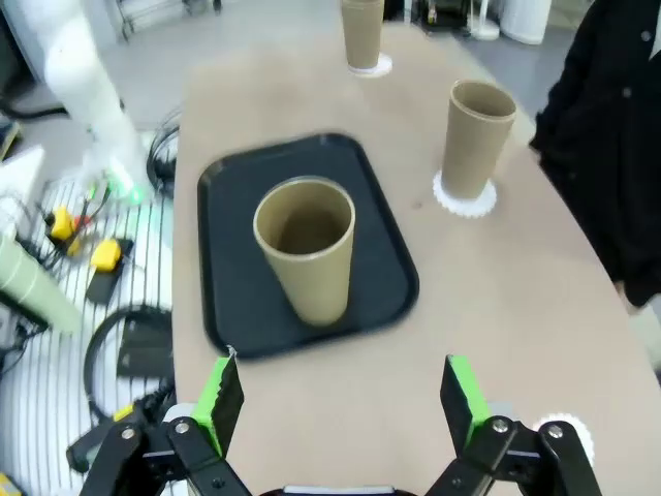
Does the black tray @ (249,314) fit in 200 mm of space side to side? Nope.
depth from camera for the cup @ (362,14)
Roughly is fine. Around 588 mm.
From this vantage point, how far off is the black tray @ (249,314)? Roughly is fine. Around 444 mm.
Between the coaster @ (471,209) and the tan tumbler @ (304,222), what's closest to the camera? The tan tumbler.
